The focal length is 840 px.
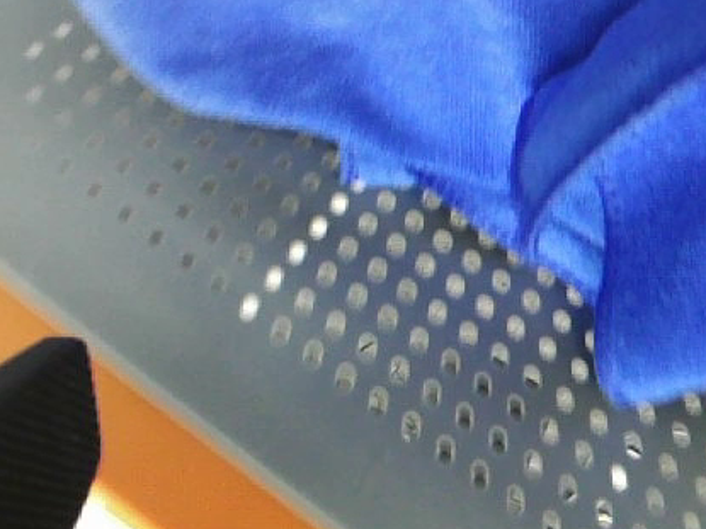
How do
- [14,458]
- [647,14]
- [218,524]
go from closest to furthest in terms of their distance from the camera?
[14,458] < [647,14] < [218,524]

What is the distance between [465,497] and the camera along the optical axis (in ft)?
0.689

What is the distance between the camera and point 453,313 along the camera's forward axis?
0.230m

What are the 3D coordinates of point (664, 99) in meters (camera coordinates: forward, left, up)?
(0.143, -0.055, 0.029)

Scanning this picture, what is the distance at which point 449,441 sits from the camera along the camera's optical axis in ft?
0.706

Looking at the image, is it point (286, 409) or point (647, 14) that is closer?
point (647, 14)

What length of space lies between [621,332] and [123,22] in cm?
14.1

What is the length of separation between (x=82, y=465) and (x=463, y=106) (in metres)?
0.129

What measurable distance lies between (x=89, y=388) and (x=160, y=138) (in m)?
0.123

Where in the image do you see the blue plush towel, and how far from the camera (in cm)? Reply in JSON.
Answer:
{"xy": [565, 22], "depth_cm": 18.6}

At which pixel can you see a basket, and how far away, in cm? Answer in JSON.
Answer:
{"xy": [446, 380], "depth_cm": 22.2}

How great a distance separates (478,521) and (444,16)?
0.399 ft

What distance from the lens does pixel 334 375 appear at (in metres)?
0.217

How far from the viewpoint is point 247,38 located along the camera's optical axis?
0.665 ft

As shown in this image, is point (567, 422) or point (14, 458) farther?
point (567, 422)

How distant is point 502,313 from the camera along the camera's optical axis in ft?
0.762

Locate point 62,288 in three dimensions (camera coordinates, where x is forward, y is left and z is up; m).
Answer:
(0.214, 0.070, -0.005)

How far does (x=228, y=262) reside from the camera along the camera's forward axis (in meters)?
0.225

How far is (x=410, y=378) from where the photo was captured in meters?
0.221
